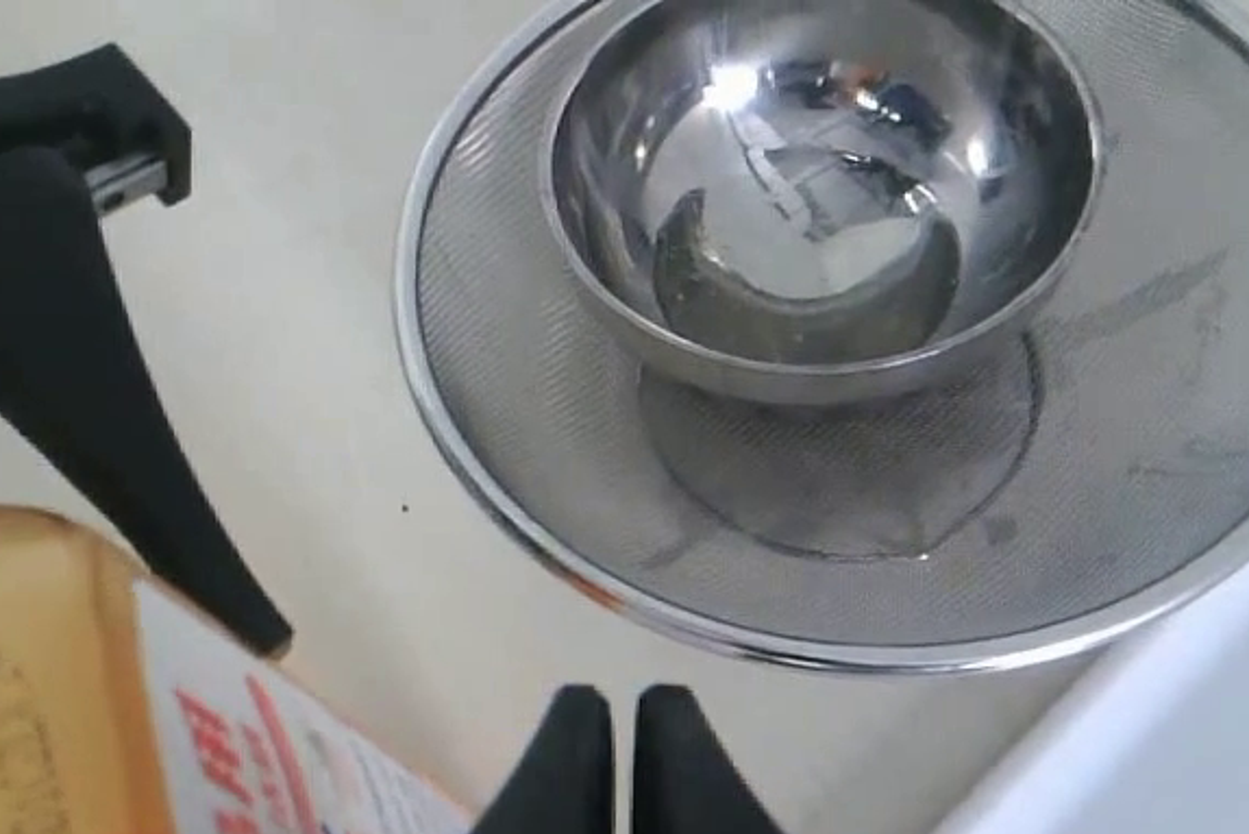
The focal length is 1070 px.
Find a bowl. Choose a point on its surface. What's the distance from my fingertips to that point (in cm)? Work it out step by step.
Where the fingertips would meet: pixel (619, 764), depth ~ 12.0 cm
Bowl: pixel (814, 205), depth ~ 29.3 cm
Ahead = object depth - fingertip depth = 29.3 - 12.0 = 17.3 cm
Right of the fingertips ~ 5.2 cm
Down from the fingertips ~ -10.6 cm
Distance = sqrt(ahead**2 + right**2 + down**2) = sqrt(17.3**2 + 5.2**2 + (-10.6)**2) = 20.9 cm
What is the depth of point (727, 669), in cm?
27.3
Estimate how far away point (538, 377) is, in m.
0.274
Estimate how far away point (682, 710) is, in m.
0.110
